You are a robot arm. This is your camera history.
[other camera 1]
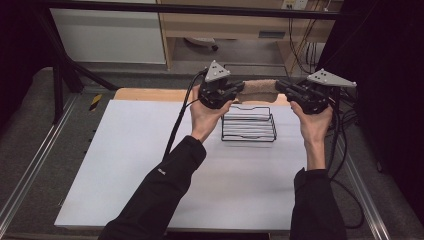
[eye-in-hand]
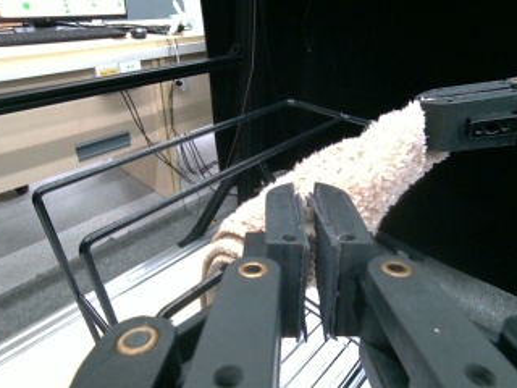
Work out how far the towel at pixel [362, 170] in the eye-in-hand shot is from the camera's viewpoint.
14.5 cm
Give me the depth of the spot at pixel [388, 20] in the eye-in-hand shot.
104.9 cm
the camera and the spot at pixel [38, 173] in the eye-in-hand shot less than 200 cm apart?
yes
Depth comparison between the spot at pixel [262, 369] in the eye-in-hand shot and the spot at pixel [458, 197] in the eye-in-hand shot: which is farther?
the spot at pixel [458, 197] in the eye-in-hand shot
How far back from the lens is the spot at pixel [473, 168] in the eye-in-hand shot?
102.6 cm
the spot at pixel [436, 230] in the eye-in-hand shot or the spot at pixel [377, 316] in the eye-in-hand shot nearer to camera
the spot at pixel [377, 316] in the eye-in-hand shot
